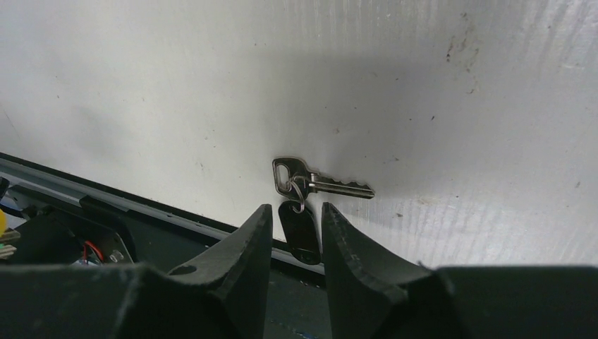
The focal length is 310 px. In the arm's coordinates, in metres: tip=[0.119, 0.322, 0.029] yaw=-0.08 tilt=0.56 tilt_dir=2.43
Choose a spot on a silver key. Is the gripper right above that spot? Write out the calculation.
Silver key: pixel (331, 185)
Where the gripper would land: (306, 197)
Offset right in the picture ≈ 0.012 m
Offset up in the picture ≈ 0.010 m
Picture right, in the arm's axes = (cos(yaw), sin(yaw)) = (cos(-0.08), sin(-0.08)) = (0.997, -0.080)
Picture up, in the arm's axes = (-sin(yaw), cos(yaw)) = (0.080, 0.997)
Move = offset right · picture right + offset up · picture up = 0.012 · (0.997, -0.080) + 0.010 · (0.080, 0.997) = (0.013, 0.009) m
Goal = tip + move = (0.119, 0.322) + (0.013, 0.009) = (0.132, 0.331) m
Distance to move = √(0.013² + 0.009²) = 0.016 m
Lined up (within 0.02 m)? 0.016 < 0.02, so yes
